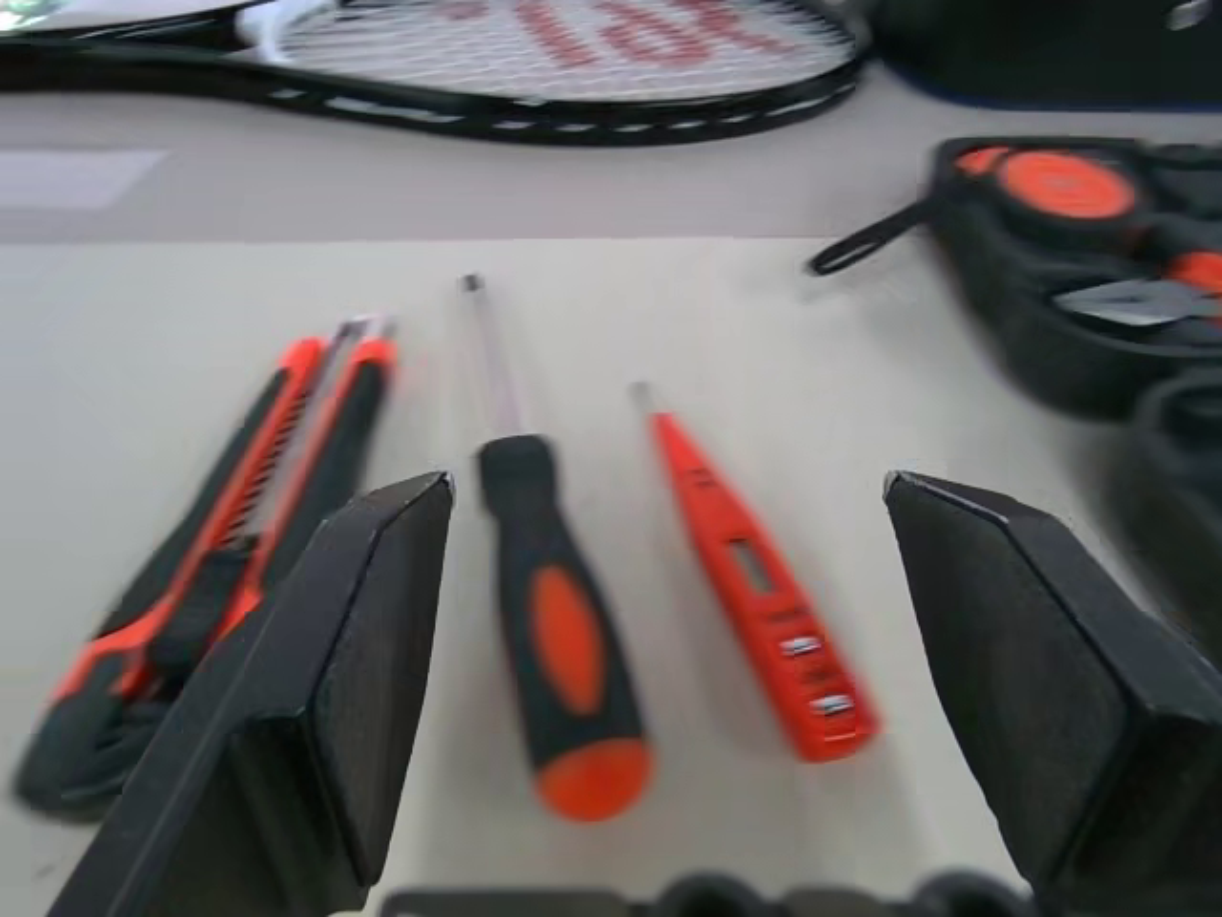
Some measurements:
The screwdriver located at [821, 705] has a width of 1.7 centimeters.
